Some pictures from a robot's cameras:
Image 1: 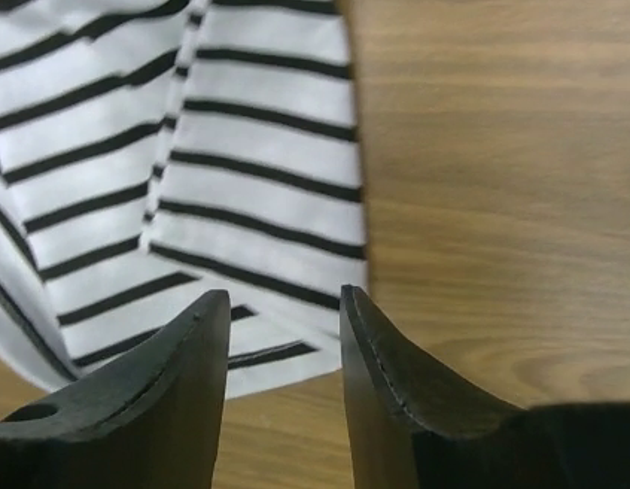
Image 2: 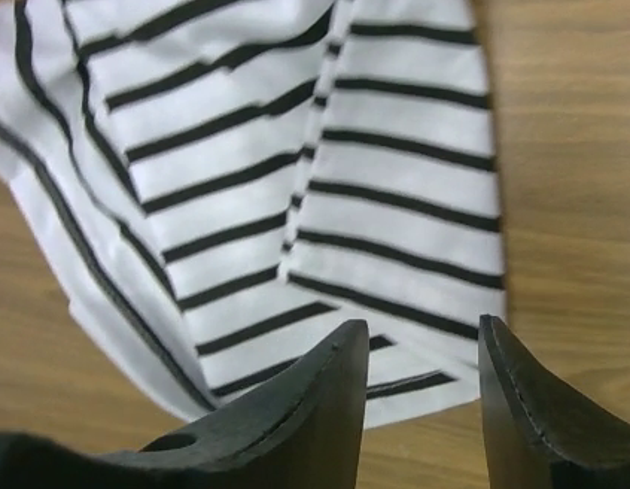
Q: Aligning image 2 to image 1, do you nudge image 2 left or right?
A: Left
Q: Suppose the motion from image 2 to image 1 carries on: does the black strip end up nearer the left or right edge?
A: Left
